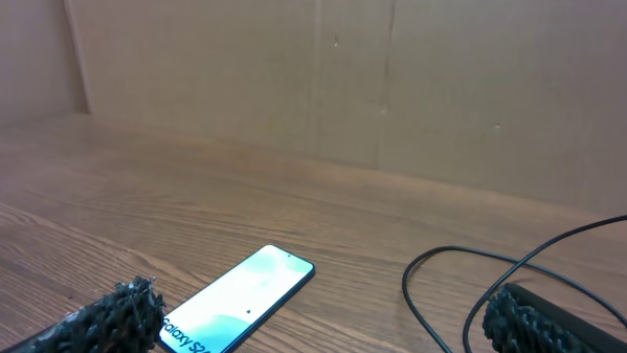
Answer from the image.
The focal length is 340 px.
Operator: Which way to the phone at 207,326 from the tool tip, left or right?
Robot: Confirmed: left.
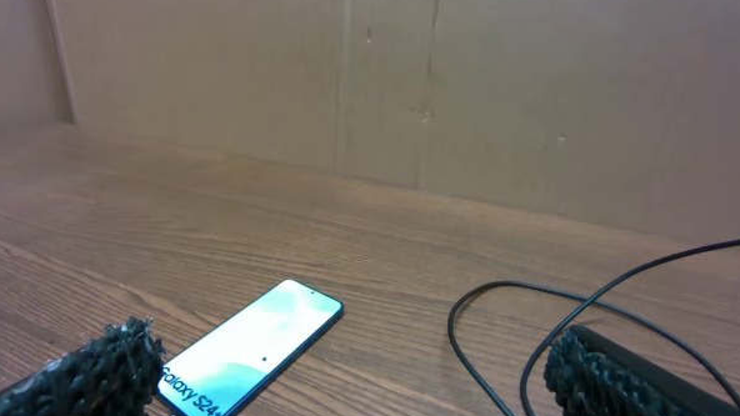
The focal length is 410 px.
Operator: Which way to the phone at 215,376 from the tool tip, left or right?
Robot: Confirmed: left.
